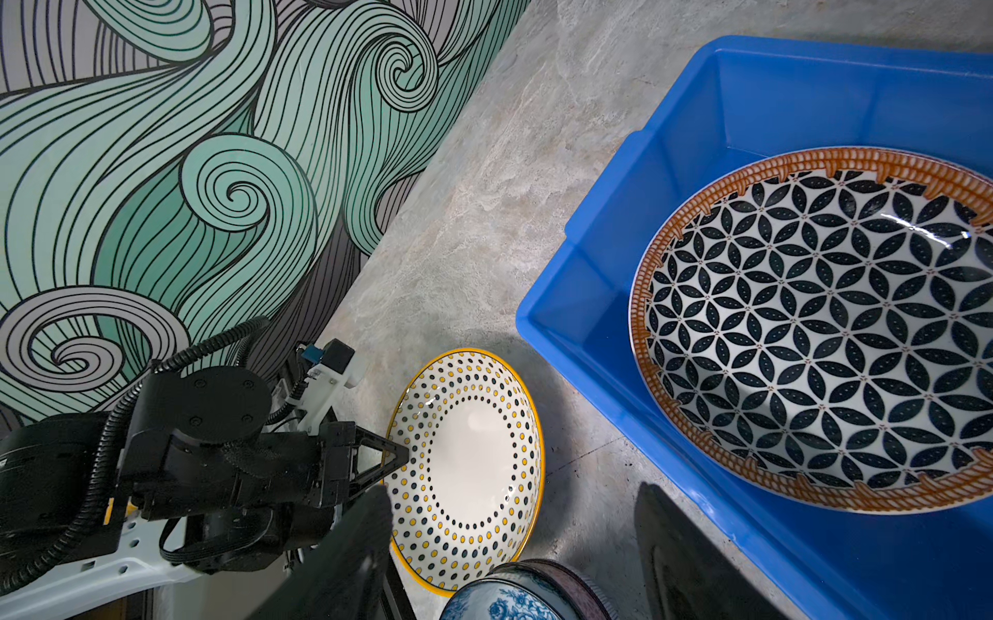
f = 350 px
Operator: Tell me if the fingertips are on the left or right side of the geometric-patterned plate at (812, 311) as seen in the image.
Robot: left
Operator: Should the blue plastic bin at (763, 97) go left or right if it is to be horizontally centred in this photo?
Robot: left
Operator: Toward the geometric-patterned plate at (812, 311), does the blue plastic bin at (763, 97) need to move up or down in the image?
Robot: down
